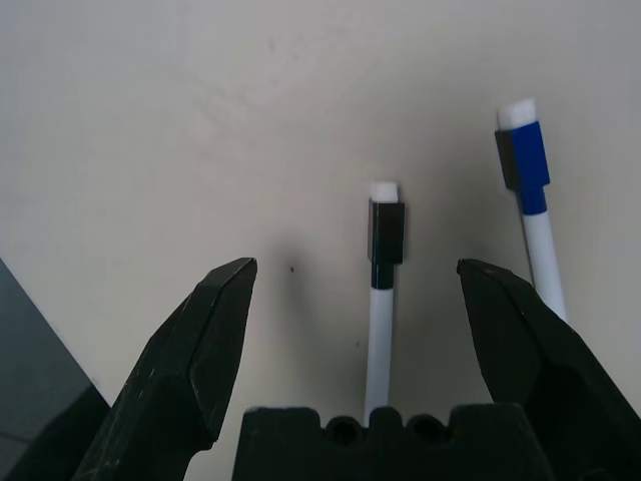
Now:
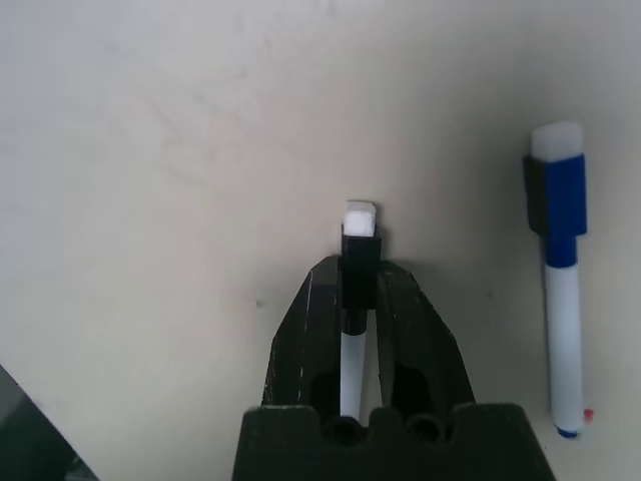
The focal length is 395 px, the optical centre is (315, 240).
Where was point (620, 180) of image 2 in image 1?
[568, 143]
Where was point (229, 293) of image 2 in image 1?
[267, 262]
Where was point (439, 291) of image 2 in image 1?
[441, 246]
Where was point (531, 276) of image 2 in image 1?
[513, 226]
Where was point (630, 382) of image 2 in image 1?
[605, 314]
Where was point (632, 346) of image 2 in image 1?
[601, 281]
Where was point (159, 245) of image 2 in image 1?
[207, 224]
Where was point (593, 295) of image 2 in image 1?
[564, 238]
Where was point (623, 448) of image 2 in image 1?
[610, 377]
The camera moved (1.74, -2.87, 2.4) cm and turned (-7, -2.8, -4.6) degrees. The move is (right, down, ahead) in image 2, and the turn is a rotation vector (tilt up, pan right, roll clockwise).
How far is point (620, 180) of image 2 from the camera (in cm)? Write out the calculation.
Same point in image 1: (568, 143)
Lens distortion: small
Without the rotation = (568, 143) rotated by (7, 2.8, 4.6) degrees = (616, 109)
Disparity in y = 109 - 180 = -71 px
Pixels from centre = 109 - 240 = -131 px
Depth = (focal length × move down - pixels from centre × move ahead) / disparity = (395 × (-2.87) - (-131) × 2.4) / (-71) = (-1133.65 - (-314.4)) / (-71) = -819.25 / (-71) = 11.5 cm
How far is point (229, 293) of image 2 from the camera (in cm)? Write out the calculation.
Same point in image 1: (267, 262)
Lens distortion: small
Without the rotation = (267, 262) rotated by (7, 2.8, 4.6) degrees = (287, 211)
Disparity in y = 211 - 293 = -82 px
Pixels from centre = 211 - 240 = -29 px
Depth = (focal length × move down - pixels from centre × move ahead) / disparity = (395 × (-2.87) - (-29) × 2.4) / (-82) = (-1133.65 - (-69.6)) / (-82) = -1064.05 / (-82) = 13.0 cm
